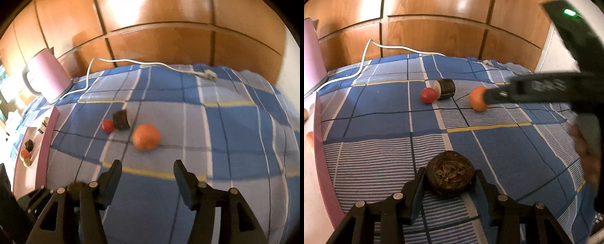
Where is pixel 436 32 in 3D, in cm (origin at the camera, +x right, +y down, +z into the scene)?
(-6.0, -32.5, 38.2)

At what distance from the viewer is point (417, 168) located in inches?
4.57

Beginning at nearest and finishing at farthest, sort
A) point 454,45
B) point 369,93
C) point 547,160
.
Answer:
point 547,160, point 369,93, point 454,45

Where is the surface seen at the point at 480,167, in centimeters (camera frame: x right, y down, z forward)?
(2.8, 4.7, 12.9)

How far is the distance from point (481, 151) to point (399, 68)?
288mm

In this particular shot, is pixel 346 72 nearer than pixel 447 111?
No

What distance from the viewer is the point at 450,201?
95 mm

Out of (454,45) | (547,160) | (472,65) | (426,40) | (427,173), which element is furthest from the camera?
(454,45)

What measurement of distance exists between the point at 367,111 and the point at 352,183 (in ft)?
0.373

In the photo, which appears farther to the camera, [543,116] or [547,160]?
[543,116]

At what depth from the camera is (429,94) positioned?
0.194m

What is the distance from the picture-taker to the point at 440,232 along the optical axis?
0.072 m

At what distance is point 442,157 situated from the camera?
105mm

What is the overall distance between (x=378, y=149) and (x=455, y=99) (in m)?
0.150

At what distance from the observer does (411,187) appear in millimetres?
77

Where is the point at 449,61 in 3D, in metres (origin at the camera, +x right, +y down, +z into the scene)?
(-0.013, -0.177, 0.347)

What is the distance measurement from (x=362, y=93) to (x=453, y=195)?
23.1 cm

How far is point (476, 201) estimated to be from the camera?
0.098 metres

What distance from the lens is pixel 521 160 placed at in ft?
0.475

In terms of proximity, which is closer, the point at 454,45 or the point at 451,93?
the point at 451,93

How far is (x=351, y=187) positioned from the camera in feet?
0.267

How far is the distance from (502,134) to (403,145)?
13.2 centimetres

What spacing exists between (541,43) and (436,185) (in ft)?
2.637
